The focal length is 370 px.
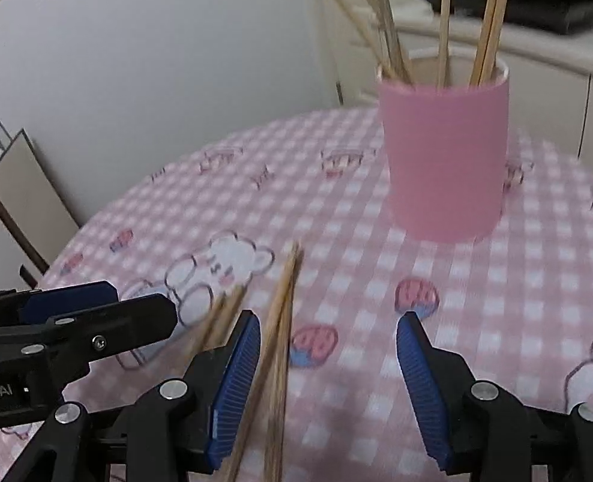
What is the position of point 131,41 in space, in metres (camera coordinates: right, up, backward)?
(-0.572, 0.661, -1.035)

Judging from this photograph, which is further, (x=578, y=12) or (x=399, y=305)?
(x=578, y=12)

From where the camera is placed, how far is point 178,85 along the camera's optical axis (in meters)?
1.208

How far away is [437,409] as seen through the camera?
7.5cm

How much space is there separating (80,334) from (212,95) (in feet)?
4.329

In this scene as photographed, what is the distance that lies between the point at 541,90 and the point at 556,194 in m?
0.181

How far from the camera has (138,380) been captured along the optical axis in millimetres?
187

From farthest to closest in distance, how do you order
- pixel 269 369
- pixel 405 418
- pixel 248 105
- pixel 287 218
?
pixel 248 105, pixel 287 218, pixel 269 369, pixel 405 418

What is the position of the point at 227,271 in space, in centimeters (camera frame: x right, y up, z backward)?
(-4.4, -1.9, -23.1)

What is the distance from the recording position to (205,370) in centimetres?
9.0

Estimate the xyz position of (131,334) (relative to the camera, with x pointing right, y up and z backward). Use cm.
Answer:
(-7.2, -4.1, -14.7)

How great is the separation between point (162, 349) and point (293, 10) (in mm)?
1367

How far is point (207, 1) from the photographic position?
42.03 inches

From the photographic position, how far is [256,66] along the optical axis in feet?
4.243

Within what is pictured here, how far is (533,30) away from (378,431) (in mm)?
422

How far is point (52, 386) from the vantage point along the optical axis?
4.13 inches

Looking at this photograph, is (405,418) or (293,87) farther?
(293,87)

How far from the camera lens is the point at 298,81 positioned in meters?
1.394

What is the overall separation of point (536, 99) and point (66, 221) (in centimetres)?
131.2

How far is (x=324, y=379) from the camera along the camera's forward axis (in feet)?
0.526

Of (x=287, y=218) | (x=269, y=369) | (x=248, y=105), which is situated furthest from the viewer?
(x=248, y=105)

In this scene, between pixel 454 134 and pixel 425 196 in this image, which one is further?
pixel 425 196

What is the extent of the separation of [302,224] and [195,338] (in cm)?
10.0
